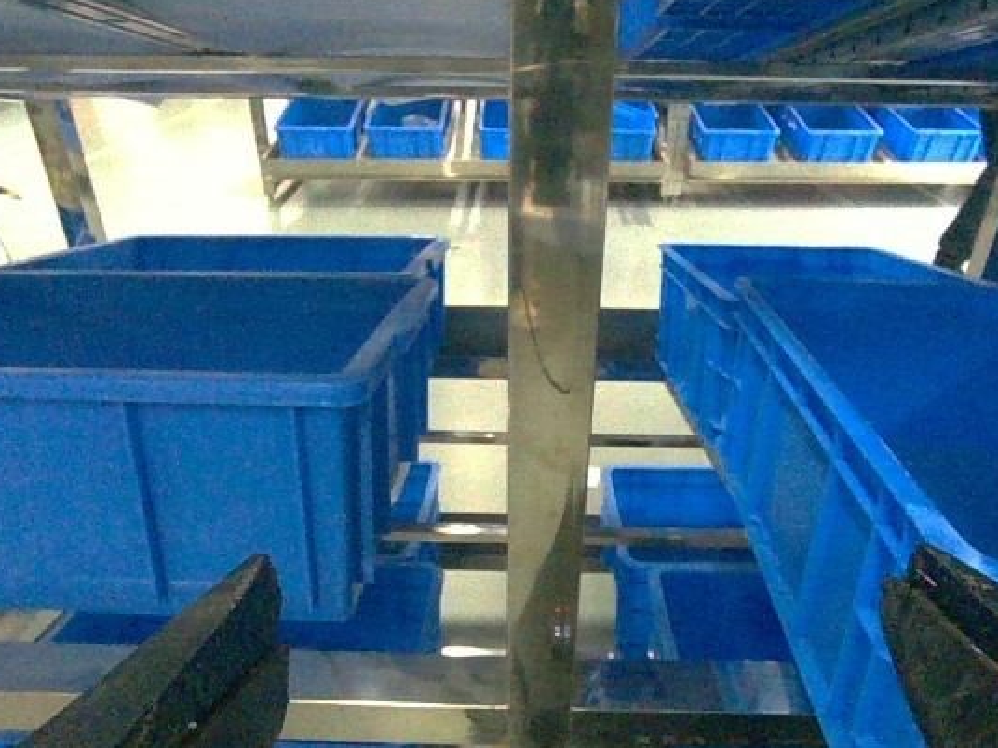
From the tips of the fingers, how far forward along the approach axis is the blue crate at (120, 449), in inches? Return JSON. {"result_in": 11.6}
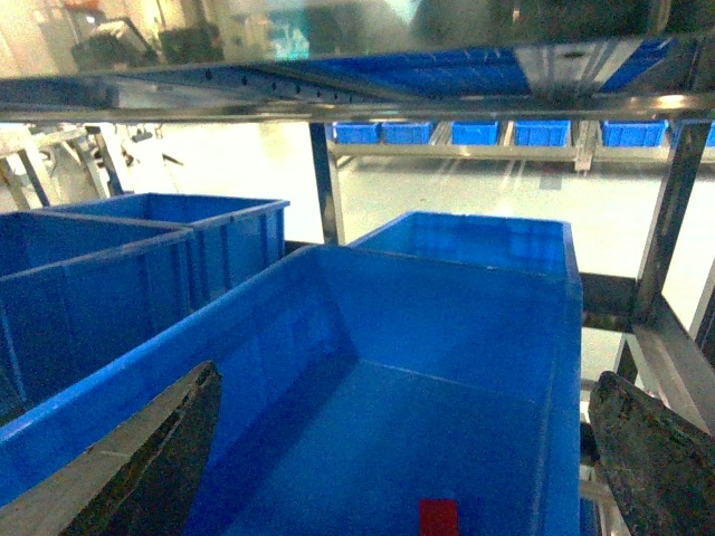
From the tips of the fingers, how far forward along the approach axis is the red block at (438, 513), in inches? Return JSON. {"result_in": 5.7}
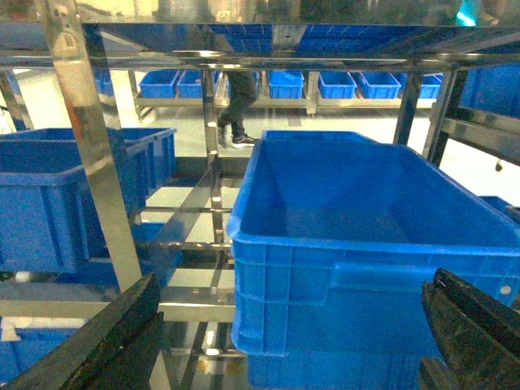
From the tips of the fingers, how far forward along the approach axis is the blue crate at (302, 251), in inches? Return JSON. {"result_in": 7.1}
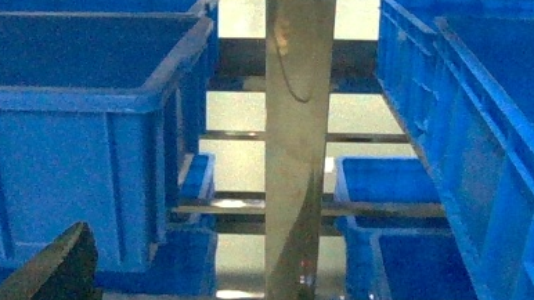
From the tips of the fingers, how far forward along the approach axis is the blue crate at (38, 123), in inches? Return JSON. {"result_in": 11.6}
